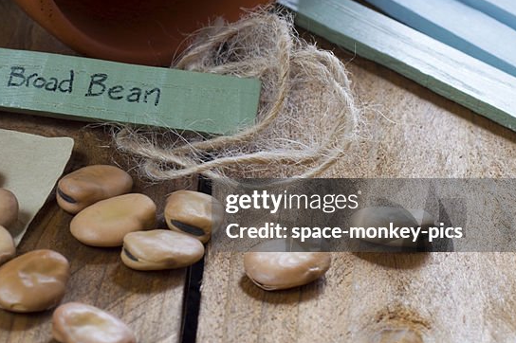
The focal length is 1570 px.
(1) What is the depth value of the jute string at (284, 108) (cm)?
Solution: 47.1 cm
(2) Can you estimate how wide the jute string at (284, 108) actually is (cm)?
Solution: 6.8 cm
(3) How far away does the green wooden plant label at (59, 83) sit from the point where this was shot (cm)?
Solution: 46.2 cm
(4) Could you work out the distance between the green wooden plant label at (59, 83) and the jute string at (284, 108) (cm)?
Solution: 6.8 cm
